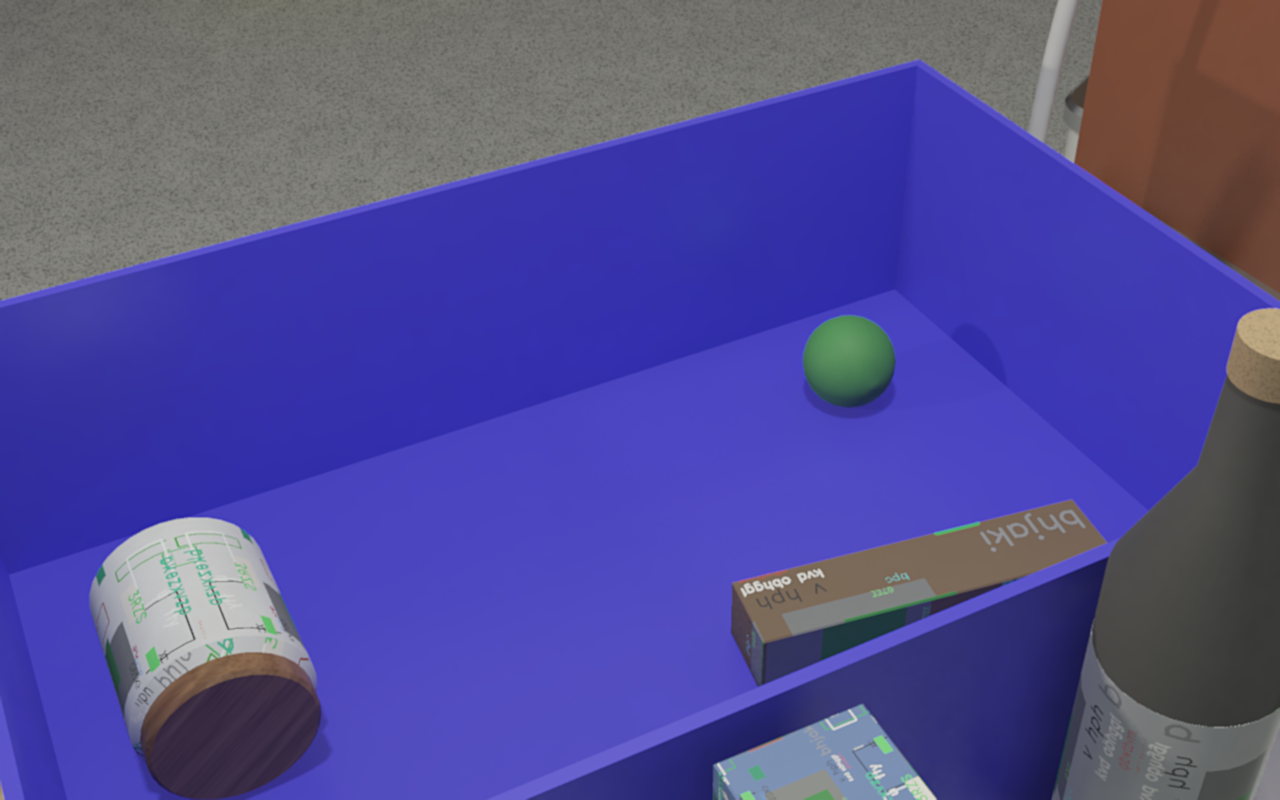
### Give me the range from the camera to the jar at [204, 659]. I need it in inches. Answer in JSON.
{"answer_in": 27.2}

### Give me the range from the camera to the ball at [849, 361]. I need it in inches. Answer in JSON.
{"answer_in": 36.1}

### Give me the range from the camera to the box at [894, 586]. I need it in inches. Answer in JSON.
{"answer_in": 30.7}

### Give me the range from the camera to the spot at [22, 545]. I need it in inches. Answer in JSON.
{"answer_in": 33.4}

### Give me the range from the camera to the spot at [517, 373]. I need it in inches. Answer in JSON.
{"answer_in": 37.1}

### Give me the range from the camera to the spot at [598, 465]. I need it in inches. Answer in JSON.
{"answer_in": 36.1}

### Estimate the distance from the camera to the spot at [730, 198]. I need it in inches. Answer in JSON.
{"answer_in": 37.1}

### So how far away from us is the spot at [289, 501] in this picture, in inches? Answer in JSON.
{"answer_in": 35.3}

